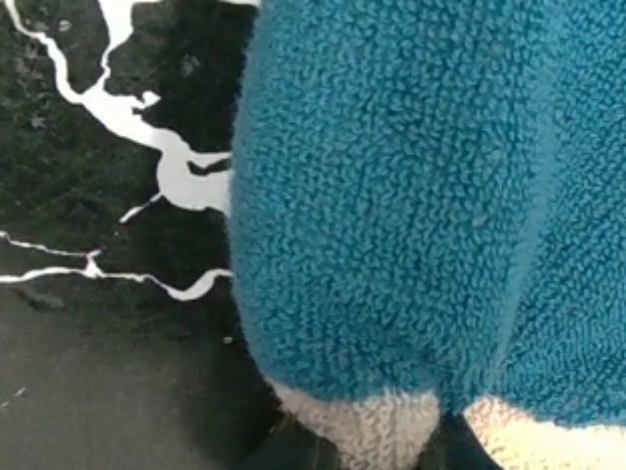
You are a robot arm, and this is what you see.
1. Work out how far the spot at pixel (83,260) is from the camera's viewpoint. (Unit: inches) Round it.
Looks like 6 in.
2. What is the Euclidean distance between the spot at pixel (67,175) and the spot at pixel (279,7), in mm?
Straight line: 47 mm.
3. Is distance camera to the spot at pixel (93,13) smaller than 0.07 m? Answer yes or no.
no
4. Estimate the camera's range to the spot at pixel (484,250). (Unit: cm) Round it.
Its depth is about 11 cm.
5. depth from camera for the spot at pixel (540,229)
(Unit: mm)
I'd estimate 112 mm.
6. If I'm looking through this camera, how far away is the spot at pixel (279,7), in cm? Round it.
Estimated at 10 cm.
